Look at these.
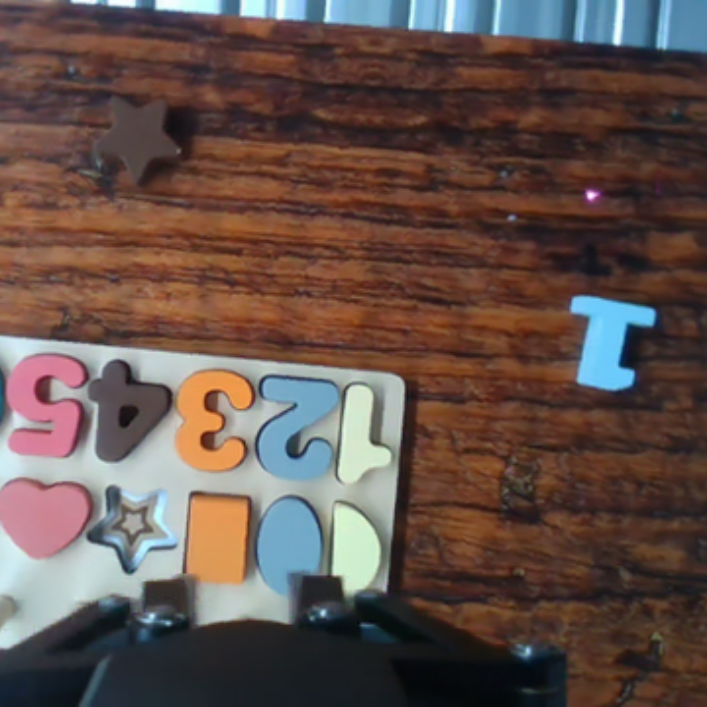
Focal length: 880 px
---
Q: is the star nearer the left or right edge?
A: left
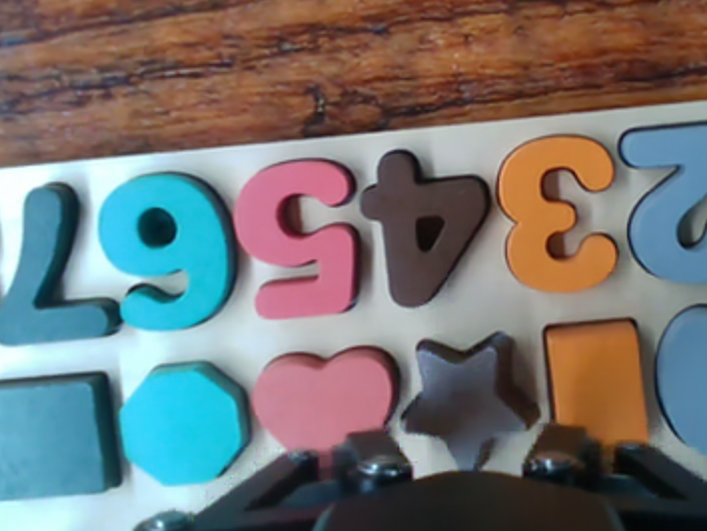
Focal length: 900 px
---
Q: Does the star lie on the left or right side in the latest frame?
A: right
